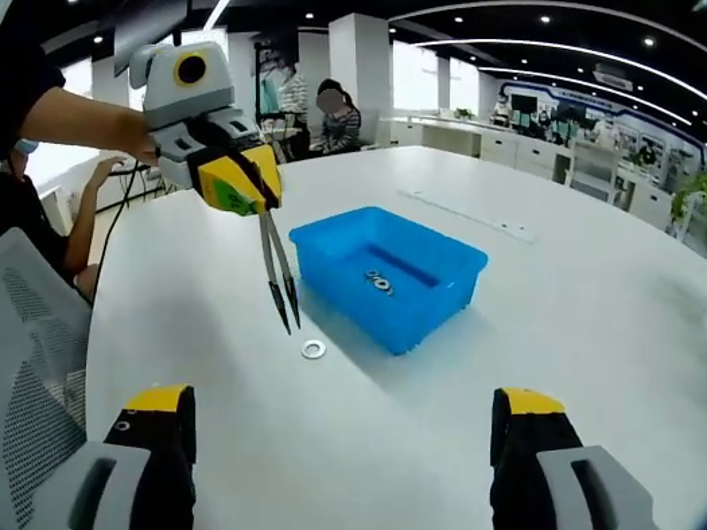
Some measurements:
Operator: How long would a straight line from the washer located at [314, 349] to the point at [354, 136] be? [centimetres]
Robot: 222.4 centimeters
Operator: How long would a straight line from the container located at [432, 306] to the point at [532, 109] be? [centimetres]
Robot: 558.8 centimeters
Operator: How long would a straight line from the point at [424, 128] to the point at [509, 238] be? [centimetres]
Robot: 297.8 centimeters
Operator: How long would a straight line from the point at [401, 280] to the point at [558, 423] be? [centimetres]
Robot: 23.6 centimeters
Operator: Depth reading at the point at [558, 423]? [centimetres]
Robot: 6.6 centimeters
Operator: Estimate depth: the container located at [432, 306]. [centimetres]
Robot: 20.0 centimeters
